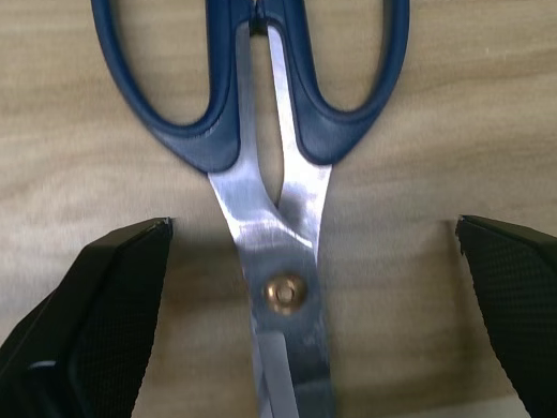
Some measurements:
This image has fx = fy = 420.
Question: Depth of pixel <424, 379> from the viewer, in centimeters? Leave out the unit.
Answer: 11.0

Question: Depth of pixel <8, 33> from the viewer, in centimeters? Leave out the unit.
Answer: 10.8

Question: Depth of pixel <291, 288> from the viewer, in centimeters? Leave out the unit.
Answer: 10.4

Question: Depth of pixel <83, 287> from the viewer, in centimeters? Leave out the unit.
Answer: 6.7

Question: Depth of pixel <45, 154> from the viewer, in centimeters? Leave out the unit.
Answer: 10.6

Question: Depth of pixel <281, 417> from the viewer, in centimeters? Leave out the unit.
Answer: 10.2

